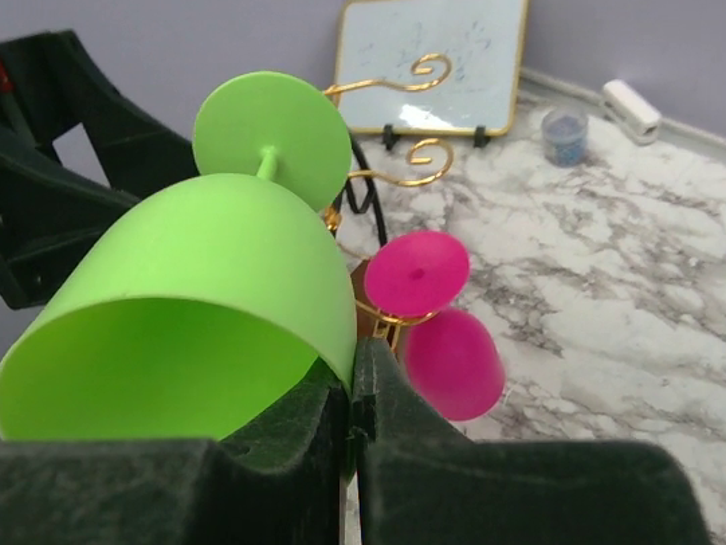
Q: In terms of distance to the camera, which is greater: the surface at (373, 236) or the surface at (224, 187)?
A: the surface at (373, 236)
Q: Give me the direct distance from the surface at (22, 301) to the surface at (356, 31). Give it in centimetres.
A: 74.4 centimeters
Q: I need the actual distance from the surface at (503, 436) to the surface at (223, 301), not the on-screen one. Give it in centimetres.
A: 50.3 centimeters
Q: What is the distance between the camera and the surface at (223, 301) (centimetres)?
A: 10.7 centimeters
